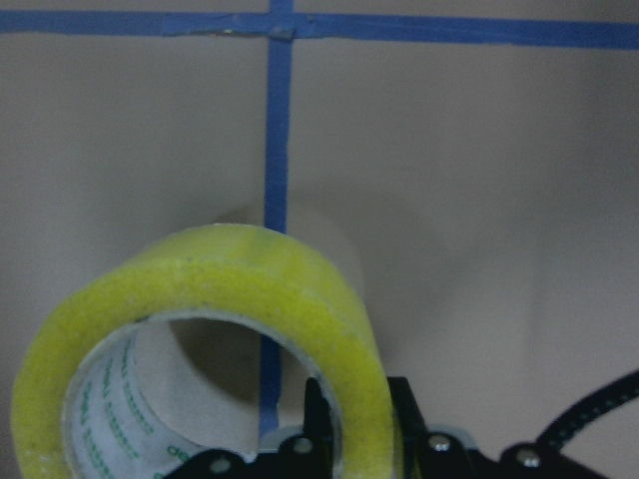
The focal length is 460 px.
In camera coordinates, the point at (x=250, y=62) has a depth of 191 millimeters.
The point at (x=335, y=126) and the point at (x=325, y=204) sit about 33 millimeters from each other.
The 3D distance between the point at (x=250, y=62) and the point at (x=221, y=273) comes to 107 millimeters.
